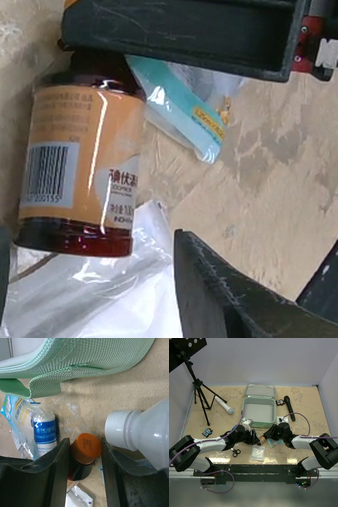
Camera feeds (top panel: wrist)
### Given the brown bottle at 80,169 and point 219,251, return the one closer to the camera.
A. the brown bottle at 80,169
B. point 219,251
A.

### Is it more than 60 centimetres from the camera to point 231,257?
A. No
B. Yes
A.

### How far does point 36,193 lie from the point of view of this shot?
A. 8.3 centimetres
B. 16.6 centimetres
B.

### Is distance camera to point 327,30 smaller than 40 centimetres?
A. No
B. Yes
B.

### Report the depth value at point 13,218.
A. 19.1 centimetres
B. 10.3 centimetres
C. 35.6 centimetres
A.

